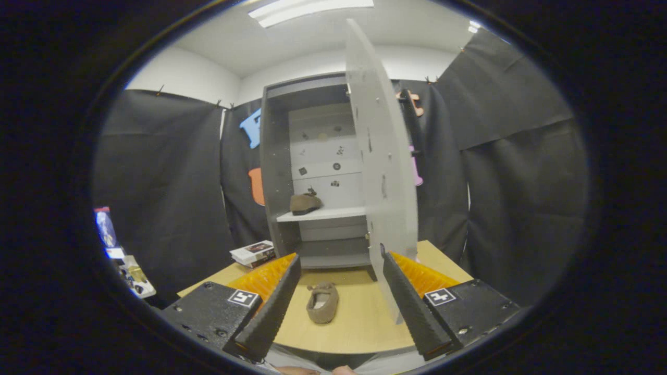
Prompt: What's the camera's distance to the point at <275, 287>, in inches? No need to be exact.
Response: around 3 inches

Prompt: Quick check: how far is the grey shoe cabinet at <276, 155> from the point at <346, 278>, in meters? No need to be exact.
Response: around 0.66 meters

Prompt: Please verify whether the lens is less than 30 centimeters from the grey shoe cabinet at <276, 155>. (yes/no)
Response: no

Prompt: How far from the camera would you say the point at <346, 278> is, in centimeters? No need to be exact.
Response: around 62 centimeters

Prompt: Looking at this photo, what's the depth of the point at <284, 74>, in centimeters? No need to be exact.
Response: around 130 centimeters

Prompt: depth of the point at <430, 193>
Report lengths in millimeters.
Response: around 1009 millimeters

